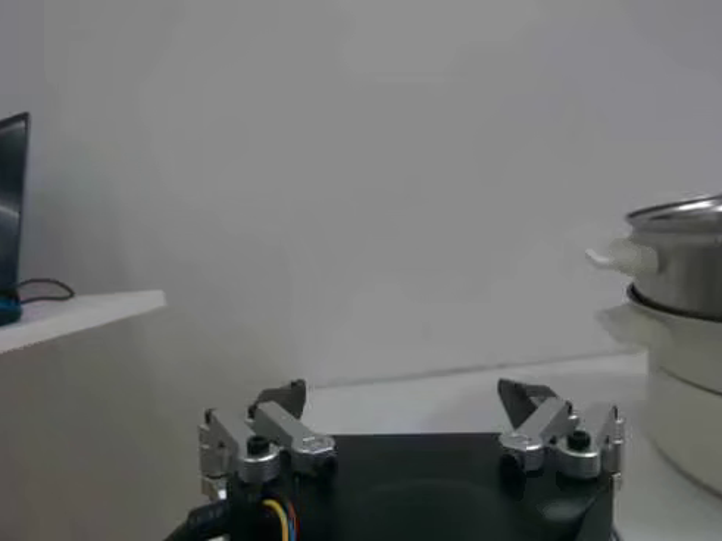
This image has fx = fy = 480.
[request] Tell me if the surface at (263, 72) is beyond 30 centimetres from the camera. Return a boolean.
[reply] true
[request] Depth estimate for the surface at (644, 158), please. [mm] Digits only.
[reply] 657
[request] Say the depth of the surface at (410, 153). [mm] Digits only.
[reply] 705
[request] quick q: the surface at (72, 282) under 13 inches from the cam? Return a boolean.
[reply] false
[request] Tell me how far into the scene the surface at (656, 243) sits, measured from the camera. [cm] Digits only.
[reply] 36.3
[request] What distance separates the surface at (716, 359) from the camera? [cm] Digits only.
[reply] 33.0
